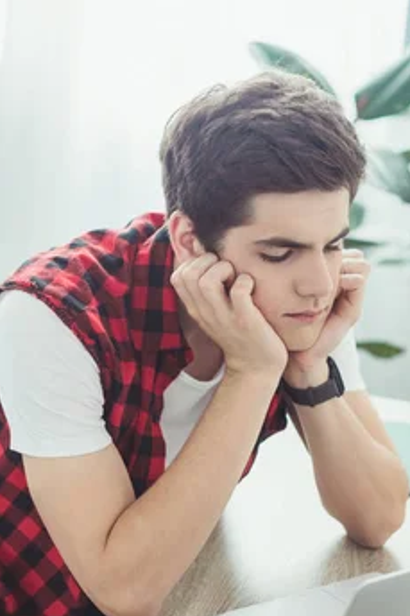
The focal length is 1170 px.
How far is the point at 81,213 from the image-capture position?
2.61m

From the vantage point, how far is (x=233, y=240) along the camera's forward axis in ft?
4.04

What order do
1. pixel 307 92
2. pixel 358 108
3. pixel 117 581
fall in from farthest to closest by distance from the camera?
pixel 358 108
pixel 307 92
pixel 117 581

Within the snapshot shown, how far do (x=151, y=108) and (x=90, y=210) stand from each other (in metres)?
0.26

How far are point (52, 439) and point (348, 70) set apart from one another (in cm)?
167

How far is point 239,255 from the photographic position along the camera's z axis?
124 cm

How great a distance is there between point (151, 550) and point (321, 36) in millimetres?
1736

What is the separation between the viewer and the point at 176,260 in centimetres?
130

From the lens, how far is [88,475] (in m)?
1.13

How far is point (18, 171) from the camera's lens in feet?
8.35

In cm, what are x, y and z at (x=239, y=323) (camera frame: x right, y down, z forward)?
(4, 2, 123)

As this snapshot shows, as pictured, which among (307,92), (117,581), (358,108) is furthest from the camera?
(358,108)

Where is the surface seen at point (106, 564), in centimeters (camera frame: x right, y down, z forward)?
(-9, 24, 110)

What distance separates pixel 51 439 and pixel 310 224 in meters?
0.34

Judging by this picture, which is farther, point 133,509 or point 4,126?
point 4,126

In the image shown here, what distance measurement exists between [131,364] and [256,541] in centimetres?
25

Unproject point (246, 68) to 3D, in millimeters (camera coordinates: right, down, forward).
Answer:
(90, -523, 2603)

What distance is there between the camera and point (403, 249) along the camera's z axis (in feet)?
8.97

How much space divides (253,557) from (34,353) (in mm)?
327

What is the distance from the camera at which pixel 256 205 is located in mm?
1203

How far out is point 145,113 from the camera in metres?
2.58

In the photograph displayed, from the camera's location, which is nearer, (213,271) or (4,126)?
(213,271)

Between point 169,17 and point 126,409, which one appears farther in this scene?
point 169,17
